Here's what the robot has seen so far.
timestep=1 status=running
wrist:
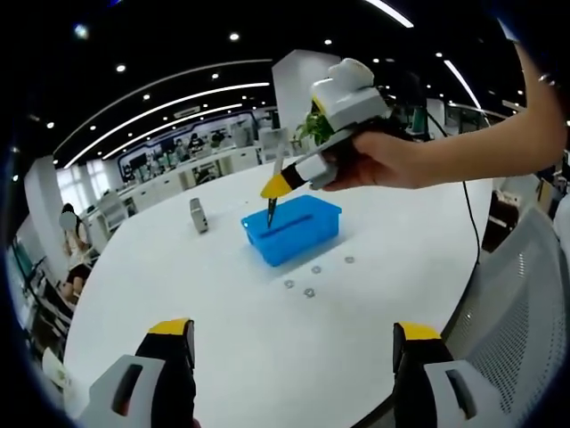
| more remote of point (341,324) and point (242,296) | point (242,296) |
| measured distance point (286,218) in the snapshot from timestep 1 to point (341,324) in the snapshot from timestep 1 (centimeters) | 26 |
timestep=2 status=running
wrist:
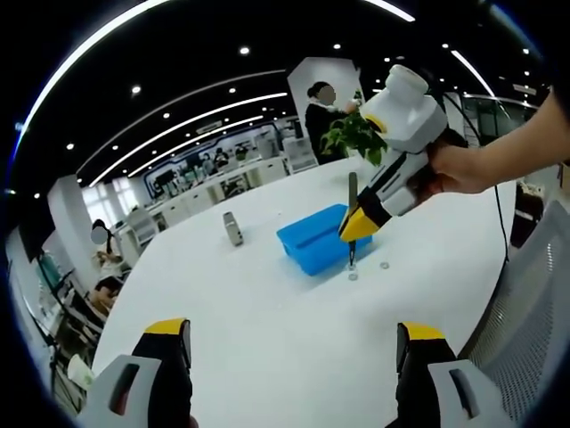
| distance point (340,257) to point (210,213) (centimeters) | 78 |
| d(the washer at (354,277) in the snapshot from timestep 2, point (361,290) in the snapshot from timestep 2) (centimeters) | 3 |
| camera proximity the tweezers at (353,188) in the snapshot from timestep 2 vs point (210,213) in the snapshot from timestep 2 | tweezers at (353,188) in the snapshot from timestep 2 |
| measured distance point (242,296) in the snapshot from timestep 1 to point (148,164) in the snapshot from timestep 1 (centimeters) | 592 |
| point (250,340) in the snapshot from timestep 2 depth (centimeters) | 23 |
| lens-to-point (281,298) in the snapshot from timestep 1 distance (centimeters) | 25 |
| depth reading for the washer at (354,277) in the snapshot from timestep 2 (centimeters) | 29 |
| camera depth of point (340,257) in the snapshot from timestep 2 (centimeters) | 33 |
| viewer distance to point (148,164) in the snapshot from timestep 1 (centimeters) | 393 |
